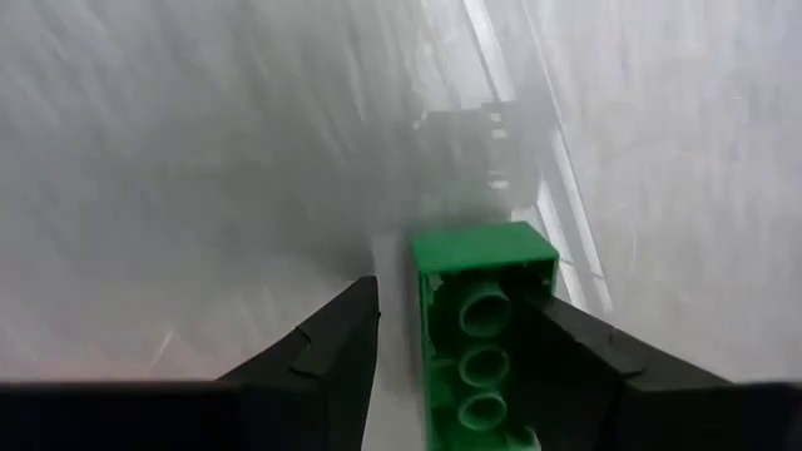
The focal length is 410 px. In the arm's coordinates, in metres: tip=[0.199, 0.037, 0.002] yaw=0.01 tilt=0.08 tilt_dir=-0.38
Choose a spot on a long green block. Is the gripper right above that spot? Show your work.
Long green block: at (478, 328)
Spot straight below the gripper: (440, 295)
Error right in the image ≈ 0.007 m
Error up in the image ≈ 0.000 m
Image right, in the arm's axes = (cos(yaw), sin(yaw)) = (cos(0.01), sin(0.01)) = (1.000, 0.010)
Image up, in the arm's axes = (-sin(yaw), cos(yaw)) = (-0.010, 1.000)
Move = error right · image right + error up · image up = 0.007 · (1.000, 0.010) + 0.000 · (-0.010, 1.000) = (0.007, 0.000) m
Target = tip + move = (0.199, 0.037) + (0.007, 0.000) = (0.206, 0.037) m
Distance to move = √(0.007² + 0.000²) = 0.007 m
Lined up (within 0.02 m)? 0.007 < 0.02, so yes
